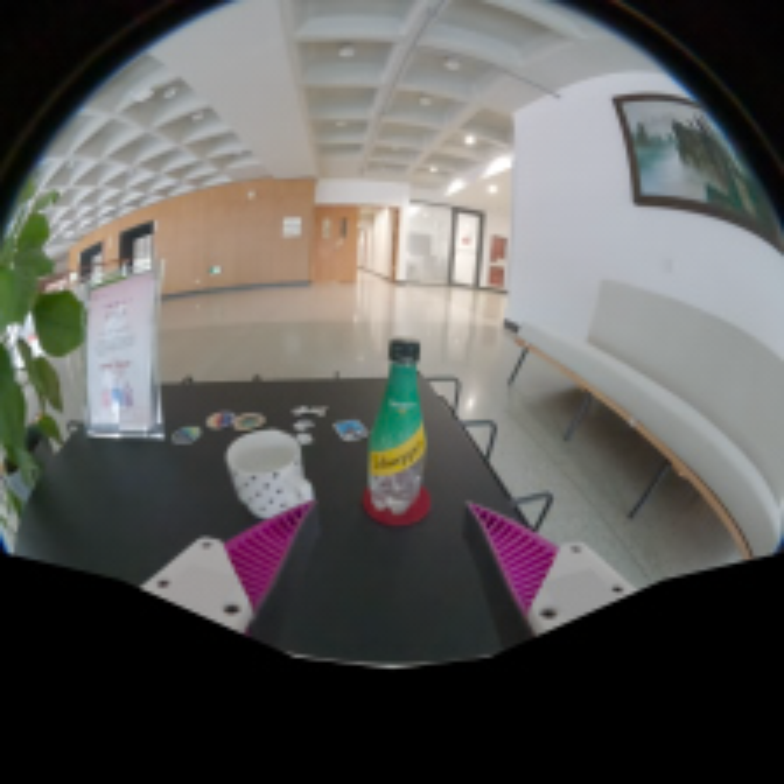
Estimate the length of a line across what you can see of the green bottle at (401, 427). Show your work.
Real span ≈ 5.1 cm
Edges: (372, 427), (421, 427)
Span in pixels = 421 - 372 = 49 px
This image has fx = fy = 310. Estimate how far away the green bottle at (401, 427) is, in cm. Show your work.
Depth = focal length × real span / span in pixels = 310 × 5.1 / 49 = 32.3 cm
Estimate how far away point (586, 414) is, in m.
1.50
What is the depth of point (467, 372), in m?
2.02
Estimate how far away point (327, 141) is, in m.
3.91
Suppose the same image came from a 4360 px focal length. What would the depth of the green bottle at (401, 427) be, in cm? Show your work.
Depth = focal length × real span / span in pixels = 4360 × 5.1 / 49 = 453.8 cm
